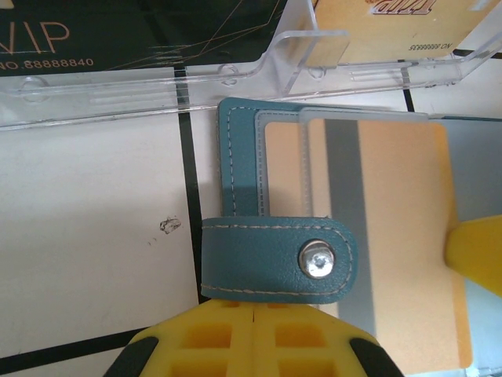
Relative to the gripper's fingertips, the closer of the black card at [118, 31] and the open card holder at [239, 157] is the open card holder.
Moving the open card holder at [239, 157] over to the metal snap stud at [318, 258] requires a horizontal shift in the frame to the right.
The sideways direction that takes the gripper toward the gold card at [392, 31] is right.
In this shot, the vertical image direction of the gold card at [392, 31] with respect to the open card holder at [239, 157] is up.
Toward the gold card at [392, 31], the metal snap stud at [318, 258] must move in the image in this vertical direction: up.
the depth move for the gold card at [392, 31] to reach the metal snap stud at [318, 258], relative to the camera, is closer
